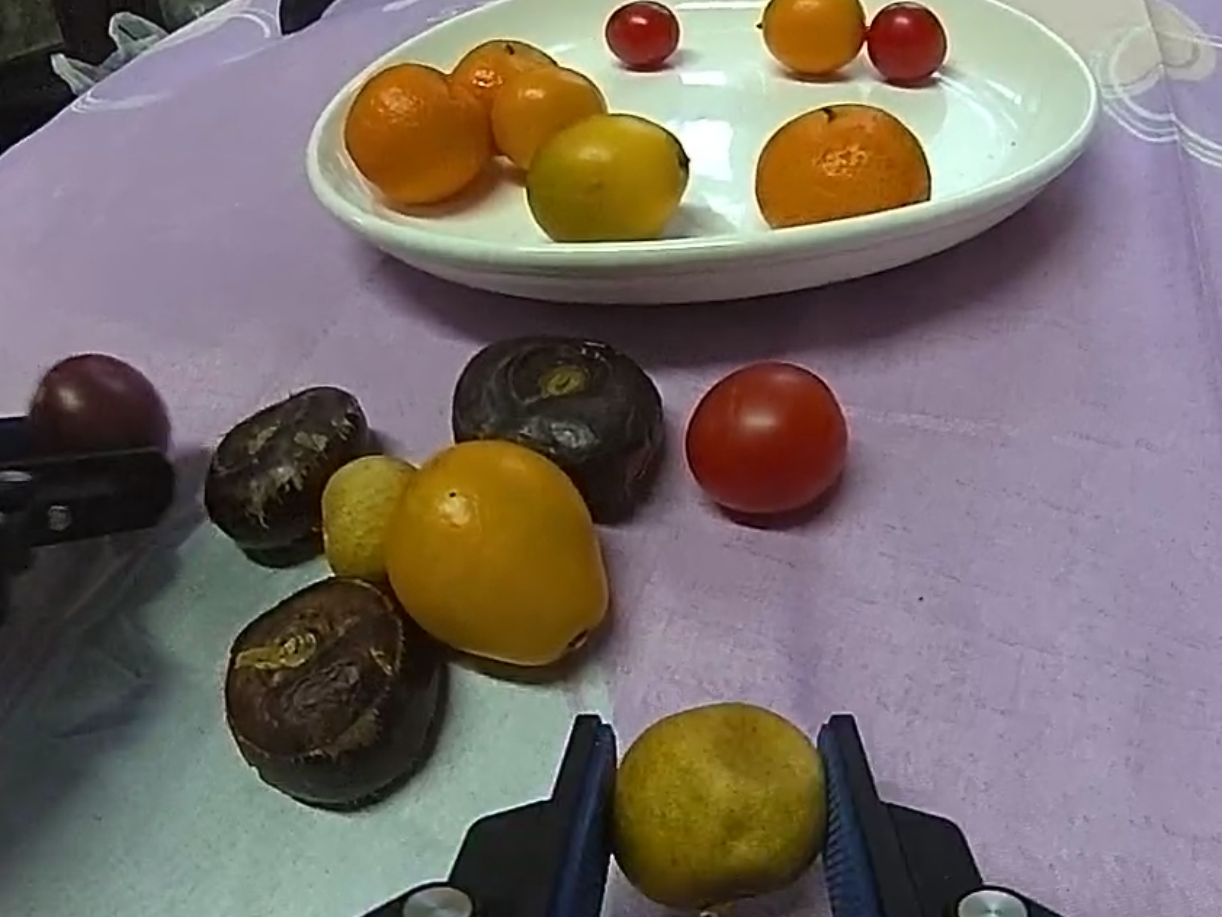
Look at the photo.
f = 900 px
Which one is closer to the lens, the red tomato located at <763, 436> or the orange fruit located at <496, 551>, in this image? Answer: the orange fruit
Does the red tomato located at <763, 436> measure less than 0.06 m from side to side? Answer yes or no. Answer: yes
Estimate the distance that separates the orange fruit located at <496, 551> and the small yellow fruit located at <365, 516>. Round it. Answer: 4 cm
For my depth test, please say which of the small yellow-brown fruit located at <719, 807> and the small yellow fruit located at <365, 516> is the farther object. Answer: the small yellow fruit
